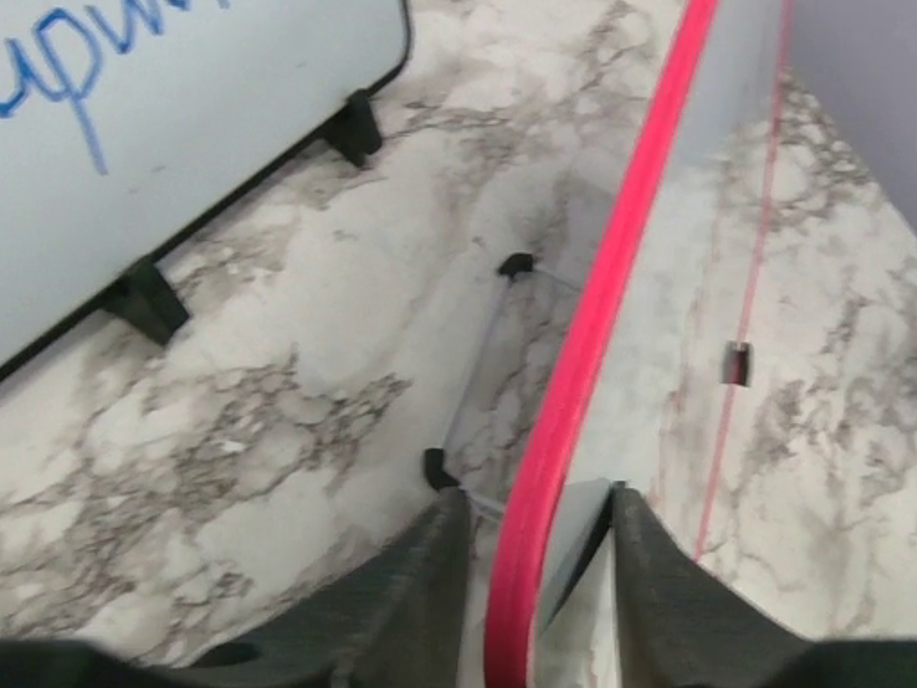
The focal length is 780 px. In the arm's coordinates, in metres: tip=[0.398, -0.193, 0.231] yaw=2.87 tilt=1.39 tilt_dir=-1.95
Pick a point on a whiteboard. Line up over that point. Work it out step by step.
Whiteboard: at (45, 105)
Where the gripper would land: (275, 671)
Gap right in the image ~ -0.124 m
Gap up in the image ~ 0.157 m
Image right, in the arm's axes = (cos(yaw), sin(yaw)) = (cos(2.87), sin(2.87)) = (-0.963, 0.268)
Image up, in the arm's axes = (-sin(yaw), cos(yaw)) = (-0.268, -0.963)
Move = gap right * image right + gap up * image up = -0.124 * (-0.963, 0.268) + 0.157 * (-0.268, -0.963) = (0.077, -0.184) m
Target = tip + move = (0.398, -0.193) + (0.077, -0.184) = (0.475, -0.377) m
Distance to move = sqrt(0.077**2 + (-0.184)**2) = 0.199 m
Lined up already (within 0.02 m)? 0.199 >= 0.02, so no
